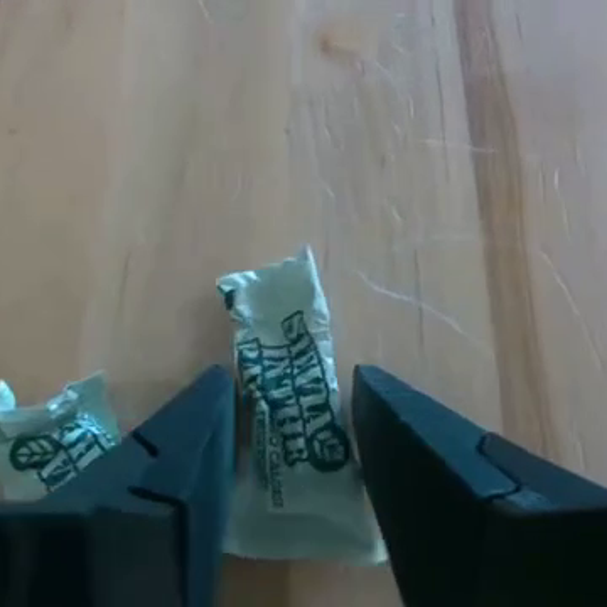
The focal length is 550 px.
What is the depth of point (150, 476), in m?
0.063
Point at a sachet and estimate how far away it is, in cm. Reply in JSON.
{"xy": [290, 365], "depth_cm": 10.2}
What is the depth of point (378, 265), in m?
0.120
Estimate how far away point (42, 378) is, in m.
0.110
